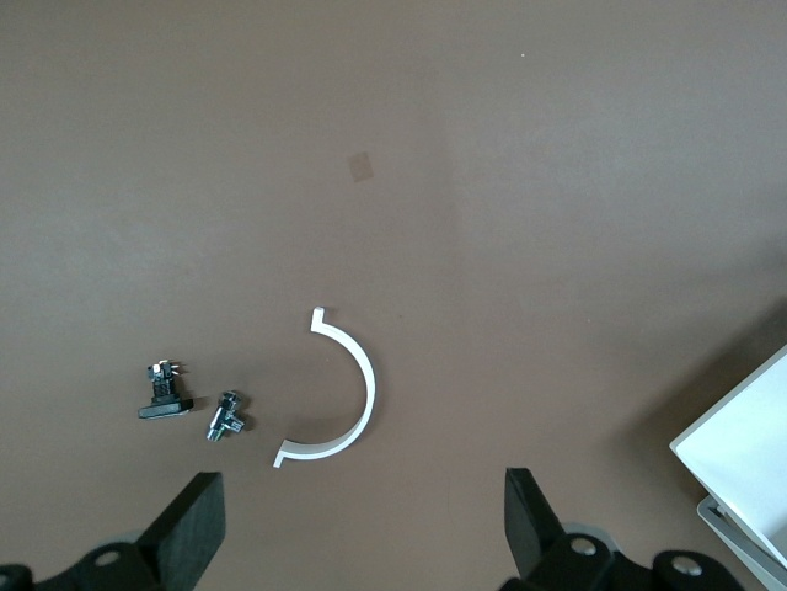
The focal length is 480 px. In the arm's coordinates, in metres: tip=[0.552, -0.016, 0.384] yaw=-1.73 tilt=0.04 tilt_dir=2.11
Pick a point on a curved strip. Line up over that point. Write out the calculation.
Curved strip: pixel (290, 450)
Where the gripper would land: (399, 315)
Gap right in the picture: about -0.132 m
Gap up in the picture: about -0.158 m
Picture right, in the arm's axes = (cos(yaw), sin(yaw)) = (cos(-1.73), sin(-1.73)) = (-0.159, -0.987)
Picture up, in the arm's axes = (-sin(yaw), cos(yaw)) = (0.987, -0.159)
Move = gap right * picture right + gap up * picture up = -0.132 * (-0.159, -0.987) + (-0.158) * (0.987, -0.159) = (-0.135, 0.155) m
New position = tip + move = (0.552, -0.016) + (-0.135, 0.155) = (0.417, 0.139) m
Distance to move = sqrt((-0.135)^2 + 0.155^2) = 0.206 m
Lined up before moving (within 0.02 m)? 0.206 >= 0.02, so no
